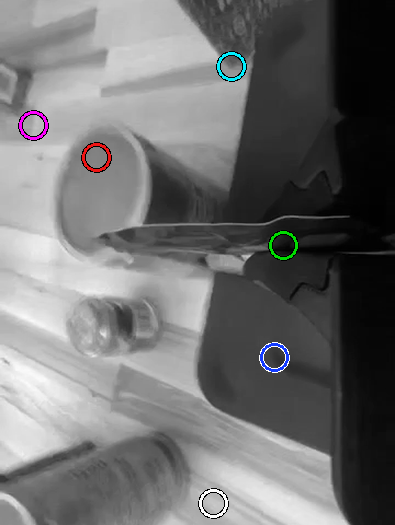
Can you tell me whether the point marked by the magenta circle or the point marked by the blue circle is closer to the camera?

point marked by the blue circle

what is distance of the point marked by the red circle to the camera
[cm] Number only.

17.3

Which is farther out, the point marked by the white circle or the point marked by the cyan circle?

point marked by the cyan circle

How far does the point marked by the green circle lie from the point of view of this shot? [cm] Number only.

8.3

